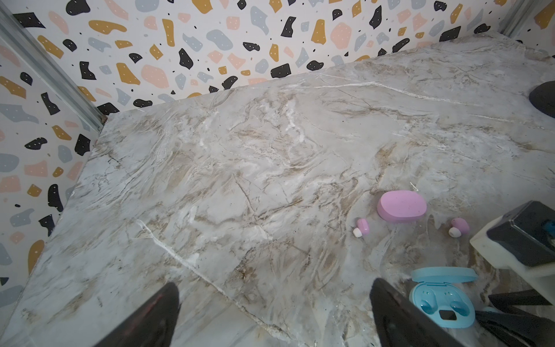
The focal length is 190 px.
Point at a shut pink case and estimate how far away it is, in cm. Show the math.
Position in the image: (401, 205)
Endpoints: (400, 190), (403, 221)
Span in pixels = sqrt((403 - 400)^2 + (221 - 190)^2) = 31 px
Physical span ≈ 4.2 cm
Depth = focal length * physical span / span in pixels = 190 * 4.2 / 31 = 25.7 cm
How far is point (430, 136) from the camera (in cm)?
36.5
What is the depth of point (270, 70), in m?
0.55
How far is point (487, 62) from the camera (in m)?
0.47
